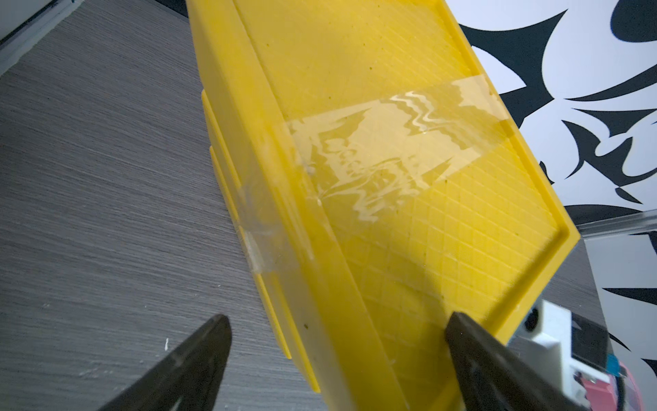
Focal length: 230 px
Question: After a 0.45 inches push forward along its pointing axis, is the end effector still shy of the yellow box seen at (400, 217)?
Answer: Yes

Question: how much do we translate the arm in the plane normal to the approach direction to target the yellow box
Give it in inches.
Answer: right 1.1; up 1.4

